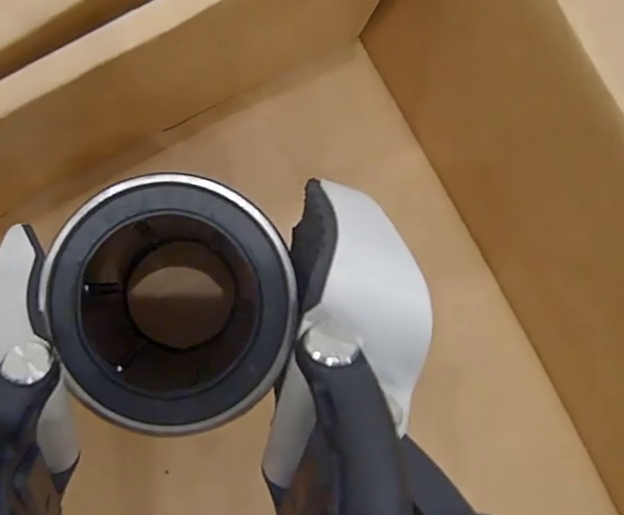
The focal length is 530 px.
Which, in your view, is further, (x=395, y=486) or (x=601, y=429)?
(x=601, y=429)

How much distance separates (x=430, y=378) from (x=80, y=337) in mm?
120

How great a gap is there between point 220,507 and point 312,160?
11.5 cm

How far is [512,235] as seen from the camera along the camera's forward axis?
0.556 ft

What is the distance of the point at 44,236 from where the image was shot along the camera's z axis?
0.161 m

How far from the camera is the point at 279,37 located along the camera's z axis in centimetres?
14.7

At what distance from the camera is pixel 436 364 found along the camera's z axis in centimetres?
18.1

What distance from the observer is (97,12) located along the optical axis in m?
0.111

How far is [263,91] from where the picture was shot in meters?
0.175

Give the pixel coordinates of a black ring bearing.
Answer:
(172, 392)

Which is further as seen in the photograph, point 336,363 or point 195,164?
point 195,164

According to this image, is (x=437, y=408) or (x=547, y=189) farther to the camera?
(x=437, y=408)

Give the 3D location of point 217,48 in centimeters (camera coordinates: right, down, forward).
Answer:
(-2.4, -5.3, 13.2)

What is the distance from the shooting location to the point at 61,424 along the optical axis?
8.6 cm

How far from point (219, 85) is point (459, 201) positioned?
3.33 inches

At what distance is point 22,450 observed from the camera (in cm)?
7.5

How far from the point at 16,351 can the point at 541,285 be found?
14.5cm

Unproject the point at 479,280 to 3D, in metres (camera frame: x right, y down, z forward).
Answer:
(0.052, 0.007, 0.185)
